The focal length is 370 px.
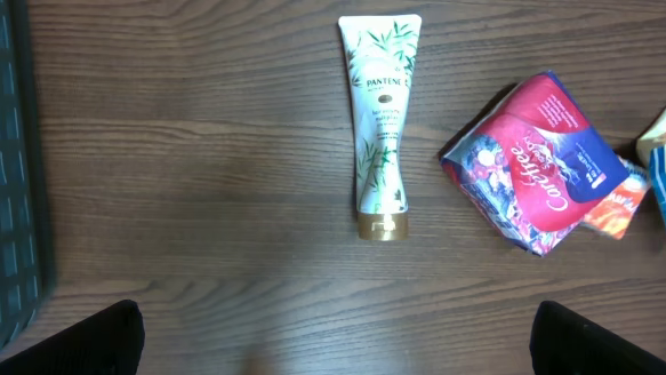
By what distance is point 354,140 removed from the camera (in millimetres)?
377

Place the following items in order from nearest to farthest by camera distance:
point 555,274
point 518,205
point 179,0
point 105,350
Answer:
point 105,350 → point 518,205 → point 179,0 → point 555,274

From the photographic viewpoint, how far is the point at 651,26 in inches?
15.28

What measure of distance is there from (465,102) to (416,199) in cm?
11.1

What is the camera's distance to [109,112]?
14.03 inches

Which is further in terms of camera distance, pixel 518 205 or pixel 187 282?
pixel 187 282

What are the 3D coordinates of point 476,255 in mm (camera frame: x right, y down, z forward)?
(155, 73, 399)

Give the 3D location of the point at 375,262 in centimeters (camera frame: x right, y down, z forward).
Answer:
(4.4, 7.9, 39.2)

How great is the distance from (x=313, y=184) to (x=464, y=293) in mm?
202

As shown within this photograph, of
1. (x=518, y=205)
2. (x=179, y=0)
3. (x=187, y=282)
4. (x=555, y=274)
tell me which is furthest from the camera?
(x=555, y=274)

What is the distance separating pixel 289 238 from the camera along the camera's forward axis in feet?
1.253

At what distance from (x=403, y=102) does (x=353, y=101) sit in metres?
0.047

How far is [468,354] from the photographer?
1.349ft

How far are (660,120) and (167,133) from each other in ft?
1.683

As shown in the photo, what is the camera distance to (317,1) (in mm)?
360

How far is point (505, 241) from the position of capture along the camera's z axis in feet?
1.313

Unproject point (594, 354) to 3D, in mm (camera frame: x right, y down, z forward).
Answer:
(48, 31, 67)

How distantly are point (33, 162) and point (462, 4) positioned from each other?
444mm

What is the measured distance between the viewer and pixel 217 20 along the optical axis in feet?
1.165

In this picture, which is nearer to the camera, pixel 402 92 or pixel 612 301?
pixel 402 92

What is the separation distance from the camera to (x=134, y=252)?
37.2cm

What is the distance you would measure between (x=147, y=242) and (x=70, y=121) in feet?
0.455

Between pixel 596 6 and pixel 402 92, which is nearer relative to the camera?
pixel 402 92
